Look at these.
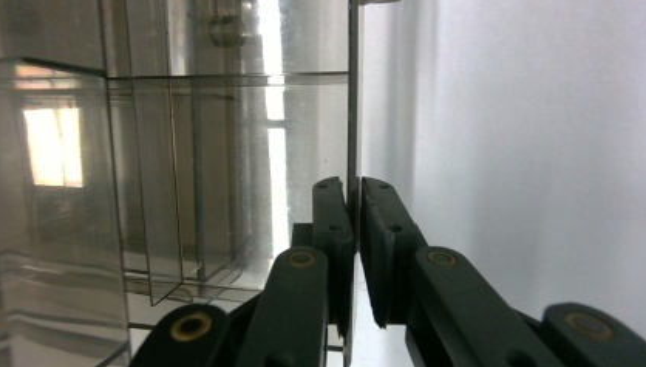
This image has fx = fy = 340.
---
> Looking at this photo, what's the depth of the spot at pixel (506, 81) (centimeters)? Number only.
12.7
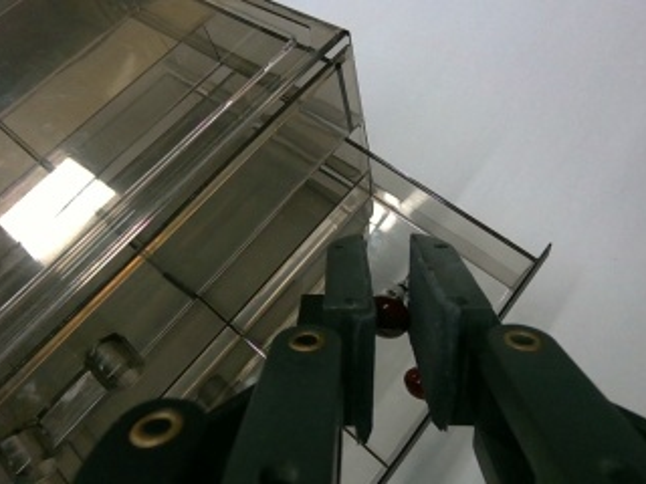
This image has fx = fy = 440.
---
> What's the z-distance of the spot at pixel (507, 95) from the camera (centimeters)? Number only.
24.0
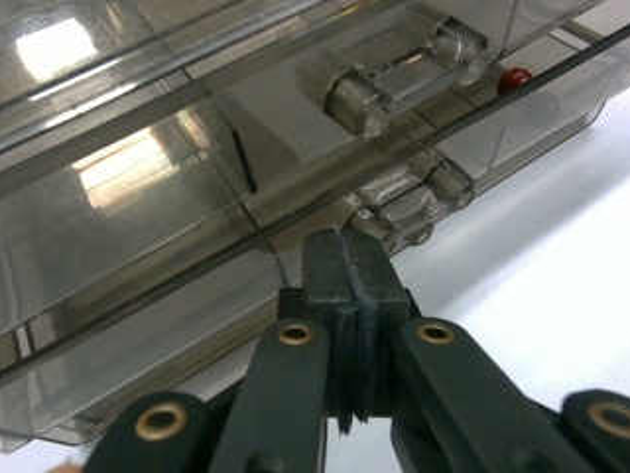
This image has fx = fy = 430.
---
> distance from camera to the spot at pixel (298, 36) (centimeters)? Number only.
7.4
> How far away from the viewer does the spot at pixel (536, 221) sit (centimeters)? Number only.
17.2
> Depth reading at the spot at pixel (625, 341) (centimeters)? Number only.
14.3
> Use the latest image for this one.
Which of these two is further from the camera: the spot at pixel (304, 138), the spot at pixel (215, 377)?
spot at pixel (215, 377)
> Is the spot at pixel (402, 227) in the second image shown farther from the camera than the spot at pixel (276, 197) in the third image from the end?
Yes
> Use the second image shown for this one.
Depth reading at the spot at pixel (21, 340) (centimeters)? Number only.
9.8
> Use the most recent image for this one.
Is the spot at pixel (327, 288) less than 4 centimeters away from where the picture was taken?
No
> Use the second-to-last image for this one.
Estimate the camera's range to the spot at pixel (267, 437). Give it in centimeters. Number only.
5.3
